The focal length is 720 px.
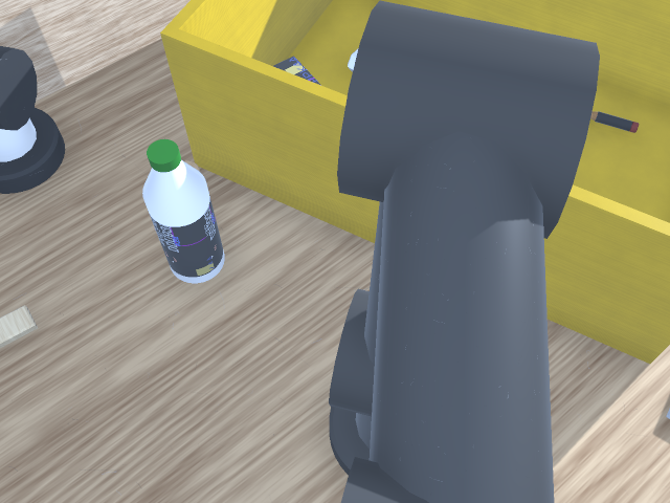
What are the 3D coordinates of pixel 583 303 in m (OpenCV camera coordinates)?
(0.267, 0.056, 0.762)

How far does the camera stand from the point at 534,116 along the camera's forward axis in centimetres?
31.4

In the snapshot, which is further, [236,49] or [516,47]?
[236,49]

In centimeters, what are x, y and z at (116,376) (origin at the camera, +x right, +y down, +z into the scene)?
(-23.6, 13.5, 78.5)

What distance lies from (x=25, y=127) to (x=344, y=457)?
54.8cm

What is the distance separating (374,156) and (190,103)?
0.535 metres

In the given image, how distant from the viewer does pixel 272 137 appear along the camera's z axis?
79.7 centimetres

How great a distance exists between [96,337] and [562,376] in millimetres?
518

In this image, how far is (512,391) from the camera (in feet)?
0.913

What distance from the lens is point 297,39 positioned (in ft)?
3.384

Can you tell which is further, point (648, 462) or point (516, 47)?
point (648, 462)

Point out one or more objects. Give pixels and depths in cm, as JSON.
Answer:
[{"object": "marker", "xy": [615, 122], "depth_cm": 95.5}, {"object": "bottle", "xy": [182, 214], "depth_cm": 72.4}]

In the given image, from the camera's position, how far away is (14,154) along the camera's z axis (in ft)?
2.905

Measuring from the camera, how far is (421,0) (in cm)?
104.6

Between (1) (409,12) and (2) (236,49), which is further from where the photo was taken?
(2) (236,49)

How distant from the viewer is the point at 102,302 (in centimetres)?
83.1

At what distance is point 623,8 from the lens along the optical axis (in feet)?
2.956

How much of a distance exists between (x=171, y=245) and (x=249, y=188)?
0.169 m
